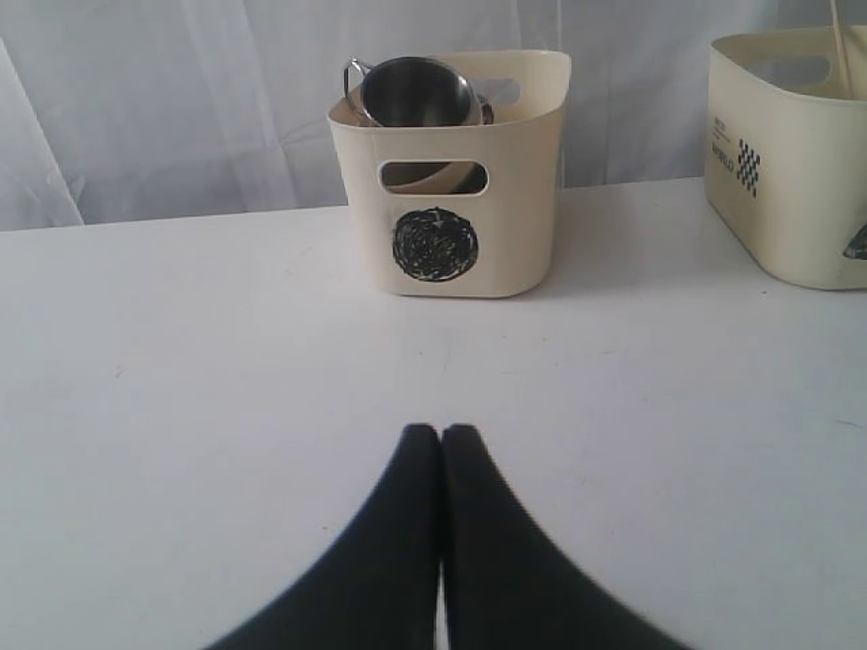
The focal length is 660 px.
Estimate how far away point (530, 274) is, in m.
0.517
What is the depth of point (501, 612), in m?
0.065
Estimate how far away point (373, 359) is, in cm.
47.1
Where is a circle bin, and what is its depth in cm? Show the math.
Position in the image: (480, 244)
Edge pixels: (342, 174), (556, 174)
Span in the image = 556 - 342 = 214 px
Actual span ~ 15.7 cm
Depth = focal length * actual span / span in the image = 660 * 15.7 / 214 = 48.4 cm
